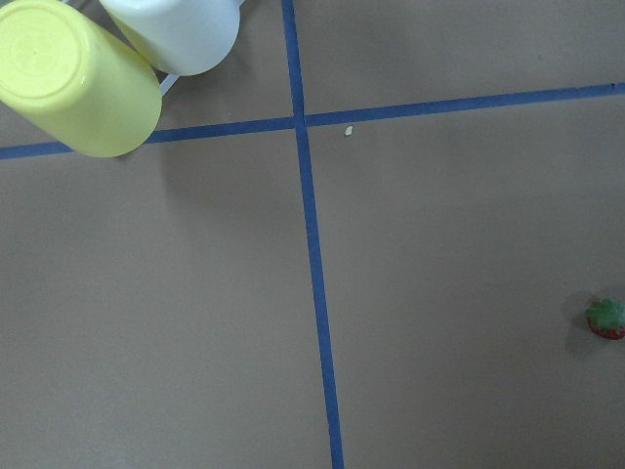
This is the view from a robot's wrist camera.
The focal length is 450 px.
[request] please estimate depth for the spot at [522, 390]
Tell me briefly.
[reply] About 38.0 cm from the camera.
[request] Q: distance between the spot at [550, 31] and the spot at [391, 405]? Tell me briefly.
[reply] Around 33.8 cm.
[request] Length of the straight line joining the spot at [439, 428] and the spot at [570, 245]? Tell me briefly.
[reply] Straight line: 18.8 cm.
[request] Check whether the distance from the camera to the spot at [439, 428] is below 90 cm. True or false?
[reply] true
